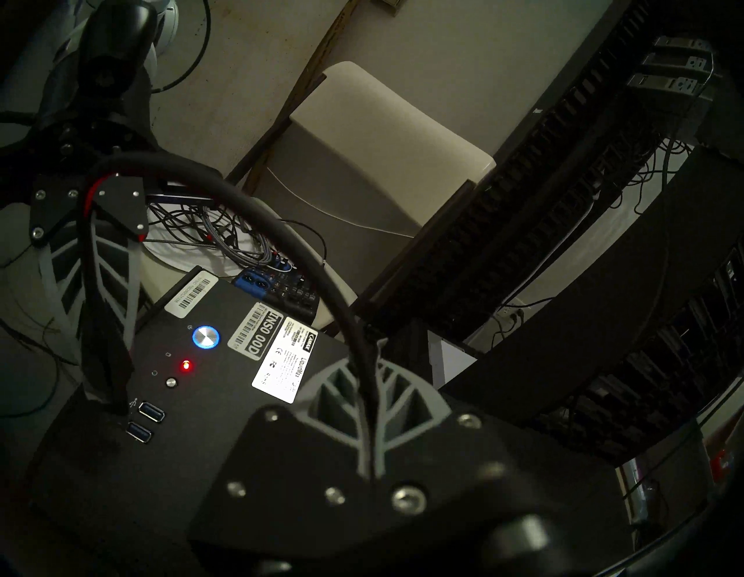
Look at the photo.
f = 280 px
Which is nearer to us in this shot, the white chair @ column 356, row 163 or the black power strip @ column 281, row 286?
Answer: the black power strip
